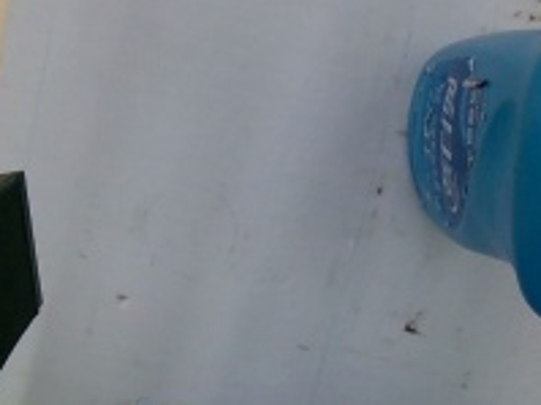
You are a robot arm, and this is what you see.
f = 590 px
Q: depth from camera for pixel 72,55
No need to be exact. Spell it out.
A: three hundred four millimetres
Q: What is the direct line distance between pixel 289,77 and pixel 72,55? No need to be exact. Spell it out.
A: one hundred fourteen millimetres
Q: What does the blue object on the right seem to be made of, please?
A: Plastic
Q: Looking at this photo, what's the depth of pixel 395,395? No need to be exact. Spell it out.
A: three hundred twenty-three millimetres
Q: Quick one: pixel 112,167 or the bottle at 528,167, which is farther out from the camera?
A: pixel 112,167
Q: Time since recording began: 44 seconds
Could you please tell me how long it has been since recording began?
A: 44 seconds
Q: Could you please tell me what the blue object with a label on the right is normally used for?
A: It is normally used for holding and dispensing a liquid.
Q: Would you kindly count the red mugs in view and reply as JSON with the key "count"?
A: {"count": 0}
